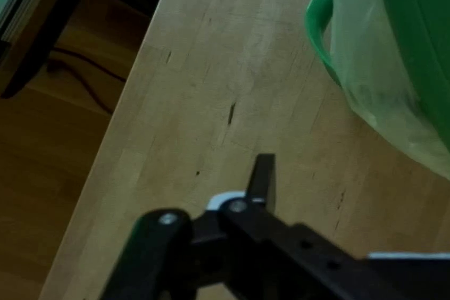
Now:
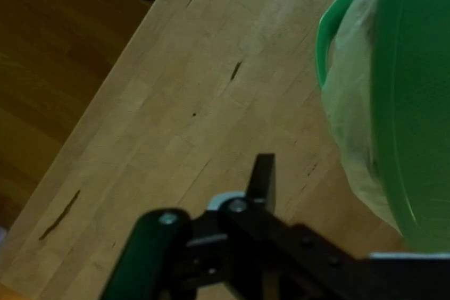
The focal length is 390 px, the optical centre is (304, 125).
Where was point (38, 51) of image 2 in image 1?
[28, 198]
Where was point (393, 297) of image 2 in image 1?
on the gripper
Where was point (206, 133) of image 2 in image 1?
[215, 190]
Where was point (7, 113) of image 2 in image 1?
[1, 274]
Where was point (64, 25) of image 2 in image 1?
[51, 165]
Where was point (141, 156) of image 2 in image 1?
hidden
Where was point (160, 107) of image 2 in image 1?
[160, 175]
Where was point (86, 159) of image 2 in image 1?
[87, 258]
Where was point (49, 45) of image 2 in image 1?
[38, 189]
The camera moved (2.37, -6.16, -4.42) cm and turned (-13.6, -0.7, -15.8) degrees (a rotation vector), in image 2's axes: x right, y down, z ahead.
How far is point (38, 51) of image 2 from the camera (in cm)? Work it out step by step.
In image 1: (28, 198)
Lens distortion: small
Without the rotation = (28, 198) rotated by (13.6, 0.7, 15.8) degrees = (36, 29)
Parallax in y = 29 - 51 = -22 px
Pixels from centre = 29 - 125 = -96 px
Depth = (focal length · move down - pixels from centre · move ahead) / parallax = (390 · (-6.16) - (-96) · (-4.42)) / (-22) = (-2402.4 - 424.32) / (-22) = -2826.72 / (-22) = 128.5 cm
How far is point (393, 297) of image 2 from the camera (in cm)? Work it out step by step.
In image 1: it moves with the camera, so can't triangulate
Estimated depth ≈ 7.3 cm
